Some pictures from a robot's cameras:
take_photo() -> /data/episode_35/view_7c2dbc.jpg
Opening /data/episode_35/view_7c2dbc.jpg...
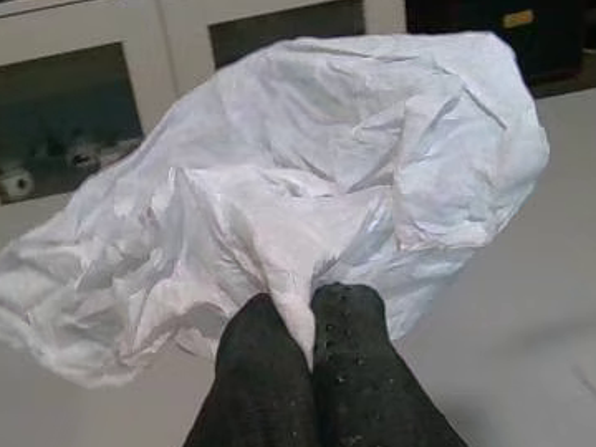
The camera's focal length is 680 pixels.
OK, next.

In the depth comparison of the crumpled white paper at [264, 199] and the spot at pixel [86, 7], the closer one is the crumpled white paper at [264, 199].
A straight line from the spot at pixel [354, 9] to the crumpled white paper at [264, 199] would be 917 millimeters long.
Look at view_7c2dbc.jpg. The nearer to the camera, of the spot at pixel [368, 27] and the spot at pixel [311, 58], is the spot at pixel [311, 58].
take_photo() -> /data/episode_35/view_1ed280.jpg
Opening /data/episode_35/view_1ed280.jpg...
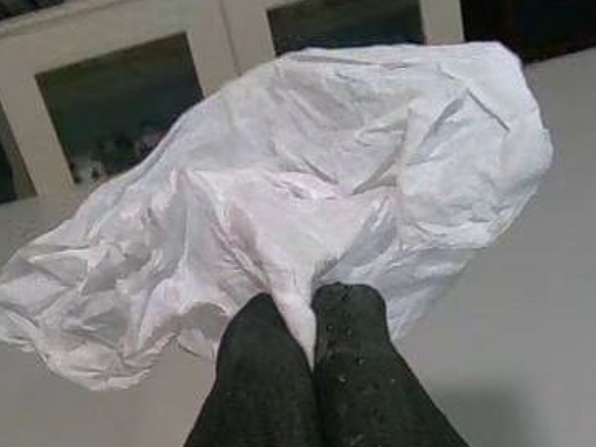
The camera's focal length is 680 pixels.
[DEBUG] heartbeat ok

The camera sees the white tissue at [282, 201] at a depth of 121 millimeters.
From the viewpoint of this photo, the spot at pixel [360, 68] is 129 millimeters away.
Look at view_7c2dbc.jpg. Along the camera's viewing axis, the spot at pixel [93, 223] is 137 millimeters out.
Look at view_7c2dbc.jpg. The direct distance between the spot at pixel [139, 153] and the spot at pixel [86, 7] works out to 826 millimeters.
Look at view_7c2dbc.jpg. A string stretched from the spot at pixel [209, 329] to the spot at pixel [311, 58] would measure 55 millimeters.
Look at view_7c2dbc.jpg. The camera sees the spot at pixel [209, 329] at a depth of 122 millimeters.
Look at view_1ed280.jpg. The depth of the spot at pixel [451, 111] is 124 millimeters.
